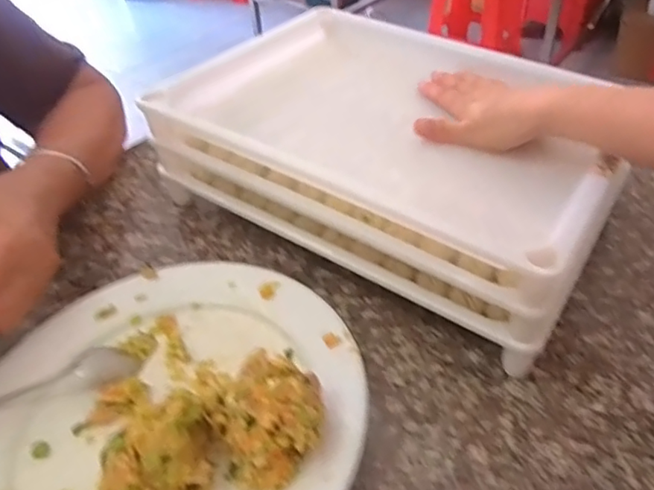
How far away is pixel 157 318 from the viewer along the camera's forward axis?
0.45m

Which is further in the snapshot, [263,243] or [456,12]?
[456,12]

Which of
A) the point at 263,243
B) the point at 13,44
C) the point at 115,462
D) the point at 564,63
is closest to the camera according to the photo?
the point at 115,462

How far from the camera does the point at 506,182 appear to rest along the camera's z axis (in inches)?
17.39

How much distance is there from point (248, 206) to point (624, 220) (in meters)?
0.35

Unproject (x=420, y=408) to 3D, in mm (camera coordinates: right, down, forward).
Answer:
(66, 111, 395)

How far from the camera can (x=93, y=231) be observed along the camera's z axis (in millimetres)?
547

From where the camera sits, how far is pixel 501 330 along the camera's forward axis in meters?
0.38

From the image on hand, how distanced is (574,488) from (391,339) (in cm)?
15.8

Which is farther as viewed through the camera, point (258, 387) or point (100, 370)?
point (100, 370)

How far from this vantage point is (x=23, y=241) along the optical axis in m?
0.42

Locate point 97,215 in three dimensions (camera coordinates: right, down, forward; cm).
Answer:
(-21.4, -3.1, 56.5)

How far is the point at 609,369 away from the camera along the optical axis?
0.40m

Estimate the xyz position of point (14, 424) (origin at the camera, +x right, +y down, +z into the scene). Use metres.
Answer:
(-0.193, 0.110, 0.398)

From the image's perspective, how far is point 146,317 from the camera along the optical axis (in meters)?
0.45

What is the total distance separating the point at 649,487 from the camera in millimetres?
343

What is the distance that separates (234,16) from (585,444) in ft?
8.06

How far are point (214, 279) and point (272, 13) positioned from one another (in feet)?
7.20

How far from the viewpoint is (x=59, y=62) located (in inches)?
24.40

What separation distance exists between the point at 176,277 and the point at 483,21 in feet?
6.76

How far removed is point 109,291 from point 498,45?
212.0 cm

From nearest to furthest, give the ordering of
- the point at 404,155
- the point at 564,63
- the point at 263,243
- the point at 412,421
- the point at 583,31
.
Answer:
the point at 412,421 < the point at 404,155 < the point at 263,243 < the point at 583,31 < the point at 564,63

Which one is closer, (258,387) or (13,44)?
(258,387)
